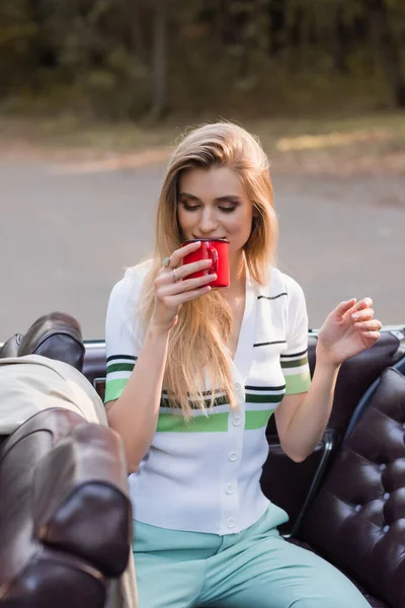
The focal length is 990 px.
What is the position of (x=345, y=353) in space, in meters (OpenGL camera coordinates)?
(0.32, -0.11, -2.19)

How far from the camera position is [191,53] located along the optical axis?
22703 millimetres

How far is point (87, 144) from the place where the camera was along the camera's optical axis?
17109 mm

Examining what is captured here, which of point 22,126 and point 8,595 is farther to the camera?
point 22,126

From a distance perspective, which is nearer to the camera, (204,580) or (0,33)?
(204,580)

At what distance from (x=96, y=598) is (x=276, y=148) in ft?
45.7

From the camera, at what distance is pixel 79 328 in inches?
93.3

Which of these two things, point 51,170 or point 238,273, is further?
point 51,170

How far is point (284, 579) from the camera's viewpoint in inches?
81.4

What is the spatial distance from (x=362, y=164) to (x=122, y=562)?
12.7 metres

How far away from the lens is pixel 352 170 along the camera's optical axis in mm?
13336

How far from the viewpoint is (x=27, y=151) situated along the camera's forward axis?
658 inches

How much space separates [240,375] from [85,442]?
0.78 metres

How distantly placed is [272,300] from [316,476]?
65 cm

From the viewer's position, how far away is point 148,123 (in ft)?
65.0

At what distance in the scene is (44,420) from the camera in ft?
5.30

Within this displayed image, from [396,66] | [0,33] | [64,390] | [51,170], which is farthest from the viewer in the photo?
[0,33]

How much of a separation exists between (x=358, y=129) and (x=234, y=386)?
47.9ft

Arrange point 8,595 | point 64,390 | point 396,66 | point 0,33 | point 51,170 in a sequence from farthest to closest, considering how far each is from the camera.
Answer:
1. point 0,33
2. point 396,66
3. point 51,170
4. point 64,390
5. point 8,595

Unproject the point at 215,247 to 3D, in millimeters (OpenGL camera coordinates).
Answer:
(24, 107, -1878)

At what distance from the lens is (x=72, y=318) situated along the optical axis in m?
2.41

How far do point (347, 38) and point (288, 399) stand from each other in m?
21.2

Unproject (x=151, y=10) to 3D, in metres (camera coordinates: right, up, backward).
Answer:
(-1.12, 6.41, -21.64)
